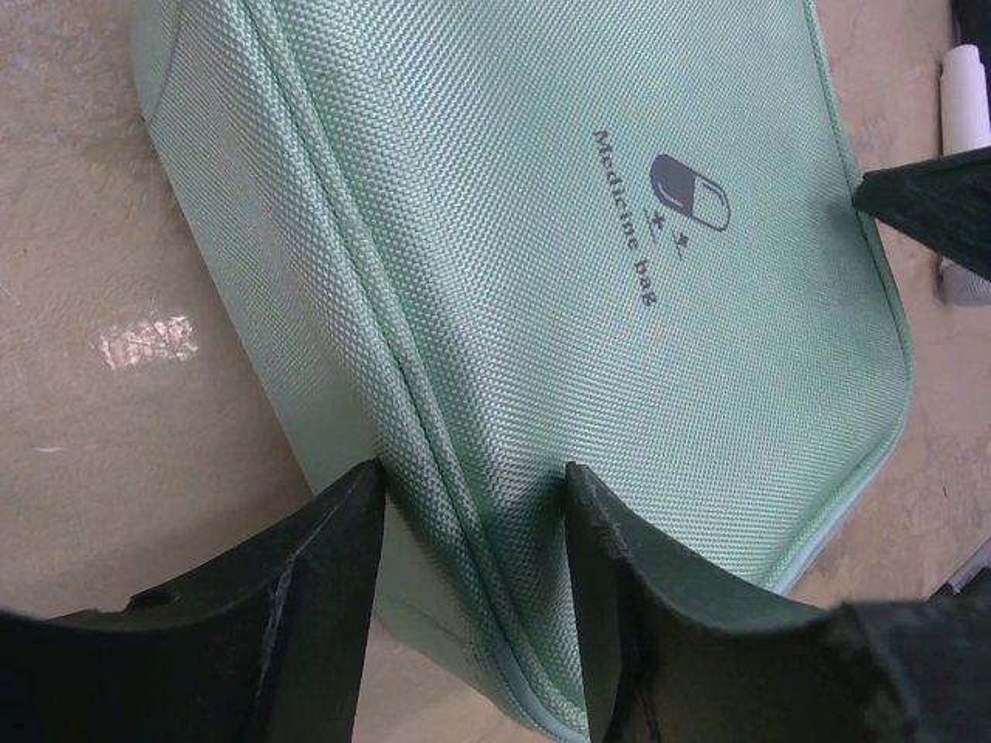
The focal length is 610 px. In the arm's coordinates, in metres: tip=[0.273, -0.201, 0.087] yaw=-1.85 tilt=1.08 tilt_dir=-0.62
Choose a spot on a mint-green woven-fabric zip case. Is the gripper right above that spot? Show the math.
Mint-green woven-fabric zip case: at (514, 239)
Going straight down, the gripper lands at: (472, 476)
Gap right in the image ≈ 0.002 m
Gap up in the image ≈ 0.056 m
Image right, in the arm's axes = (cos(yaw), sin(yaw)) = (cos(-1.85), sin(-1.85)) = (-0.276, -0.961)
Image up, in the arm's axes = (-sin(yaw), cos(yaw)) = (0.961, -0.276)
Move = gap right * image right + gap up * image up = 0.002 * (-0.276, -0.961) + 0.056 * (0.961, -0.276) = (0.053, -0.017) m
Target = tip + move = (0.273, -0.201) + (0.053, -0.017) = (0.326, -0.218) m
Distance to move = sqrt(0.053^2 + (-0.017)^2) = 0.056 m
Lined up (within 0.02 m)? 0.056 >= 0.02, so no
